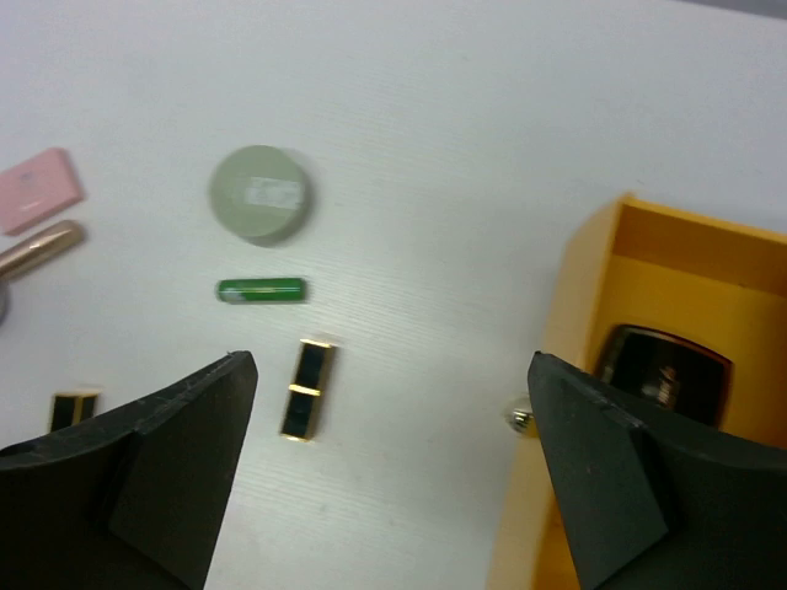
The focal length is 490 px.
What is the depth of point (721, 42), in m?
0.398
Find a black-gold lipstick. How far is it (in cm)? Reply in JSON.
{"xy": [73, 409], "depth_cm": 37.2}
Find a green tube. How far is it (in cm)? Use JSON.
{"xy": [260, 290], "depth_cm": 38.0}
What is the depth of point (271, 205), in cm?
37.6
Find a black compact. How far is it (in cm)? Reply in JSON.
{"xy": [660, 365], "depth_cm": 25.7}
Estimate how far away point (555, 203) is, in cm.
39.0
